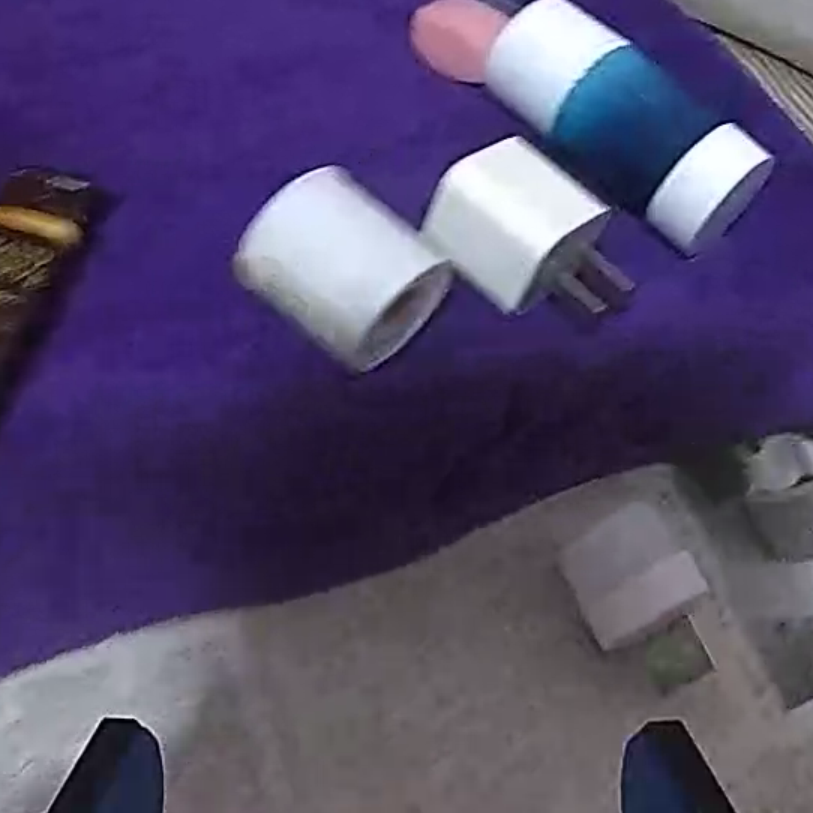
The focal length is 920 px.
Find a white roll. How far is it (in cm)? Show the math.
Location: (341, 261)
Edge pixels: (294, 324), (389, 211)
Size in pixels = sqrt((389 - 294)**2 + (324 - 211)**2) = 148 px
Actual size ~ 2.8 cm
Distance = focal length * actual size / size in pixels = 920 * 2.8 / 148 = 17.4 cm
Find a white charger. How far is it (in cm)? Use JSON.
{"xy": [528, 225], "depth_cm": 18.3}
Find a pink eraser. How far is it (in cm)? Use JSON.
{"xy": [459, 38], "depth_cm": 23.5}
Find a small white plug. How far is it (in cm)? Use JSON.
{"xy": [626, 587], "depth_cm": 17.9}
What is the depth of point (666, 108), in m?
0.208
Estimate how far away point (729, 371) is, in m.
0.178
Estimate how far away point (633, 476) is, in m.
0.193
